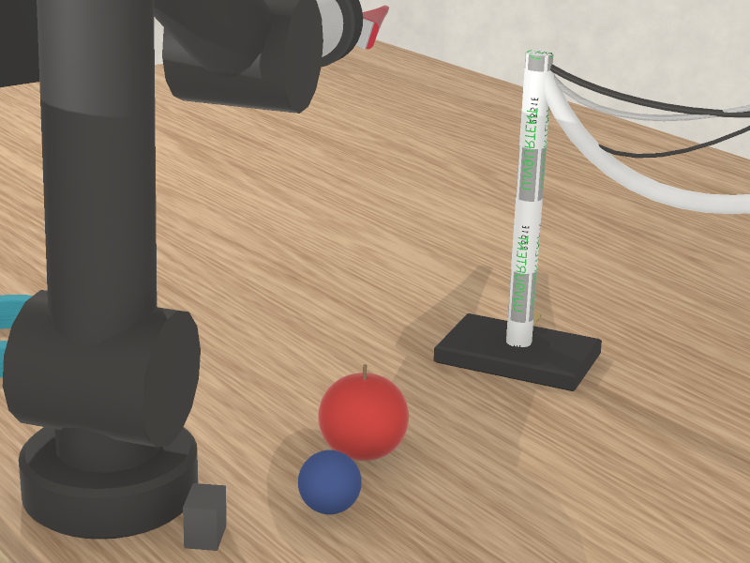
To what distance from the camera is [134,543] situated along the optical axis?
2.814 ft

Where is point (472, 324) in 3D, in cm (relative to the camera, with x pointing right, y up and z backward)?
(7.7, -3.4, -113.1)

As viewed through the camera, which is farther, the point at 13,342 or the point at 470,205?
the point at 470,205

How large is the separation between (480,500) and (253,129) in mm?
837

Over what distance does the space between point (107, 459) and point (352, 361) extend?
0.28 meters

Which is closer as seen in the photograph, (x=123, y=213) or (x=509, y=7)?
(x=123, y=213)

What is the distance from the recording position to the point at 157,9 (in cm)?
89.0

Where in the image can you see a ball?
(329, 481)

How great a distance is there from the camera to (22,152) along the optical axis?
5.113 ft

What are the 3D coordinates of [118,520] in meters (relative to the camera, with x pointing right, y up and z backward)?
(-0.153, -0.143, -0.854)

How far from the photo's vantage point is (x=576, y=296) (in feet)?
4.03

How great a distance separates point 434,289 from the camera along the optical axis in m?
1.23

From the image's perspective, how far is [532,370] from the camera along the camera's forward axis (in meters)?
1.06

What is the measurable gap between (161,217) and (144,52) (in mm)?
594

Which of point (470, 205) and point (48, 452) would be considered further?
point (470, 205)

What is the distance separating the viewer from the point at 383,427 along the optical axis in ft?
3.05

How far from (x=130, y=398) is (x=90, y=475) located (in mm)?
69

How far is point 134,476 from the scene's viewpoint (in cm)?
86.3
